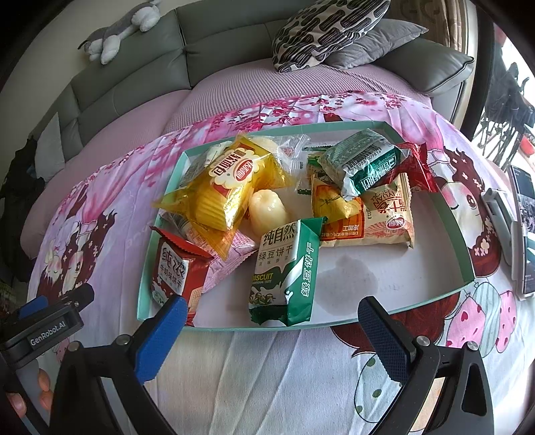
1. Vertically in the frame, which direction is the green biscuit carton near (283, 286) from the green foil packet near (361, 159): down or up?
down
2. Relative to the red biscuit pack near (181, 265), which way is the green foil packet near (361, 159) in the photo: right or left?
right
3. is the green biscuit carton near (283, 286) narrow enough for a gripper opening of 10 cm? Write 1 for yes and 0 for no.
1
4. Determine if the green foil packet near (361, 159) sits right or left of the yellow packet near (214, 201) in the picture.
right
